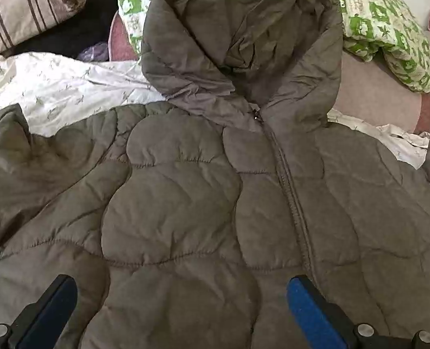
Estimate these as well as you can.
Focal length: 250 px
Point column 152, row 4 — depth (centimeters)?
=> 23.0 cm
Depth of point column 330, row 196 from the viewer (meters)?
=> 0.233 m
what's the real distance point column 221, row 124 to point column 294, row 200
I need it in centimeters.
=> 12.3 cm
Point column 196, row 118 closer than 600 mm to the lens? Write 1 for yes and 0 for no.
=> 1
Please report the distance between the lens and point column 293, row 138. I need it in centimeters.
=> 29.5 cm
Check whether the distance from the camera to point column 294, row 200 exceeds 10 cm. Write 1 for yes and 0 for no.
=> 1
